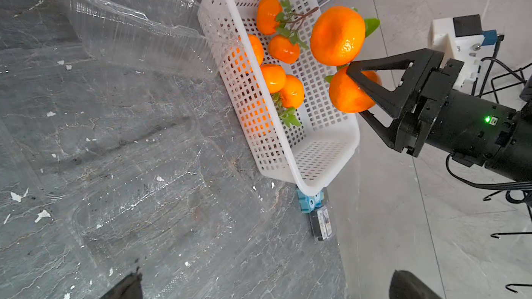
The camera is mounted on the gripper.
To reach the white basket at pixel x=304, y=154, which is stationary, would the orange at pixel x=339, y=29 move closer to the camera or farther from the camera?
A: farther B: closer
A
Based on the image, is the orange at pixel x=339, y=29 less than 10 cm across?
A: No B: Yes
B
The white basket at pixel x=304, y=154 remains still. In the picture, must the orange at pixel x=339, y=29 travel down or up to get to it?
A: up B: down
B
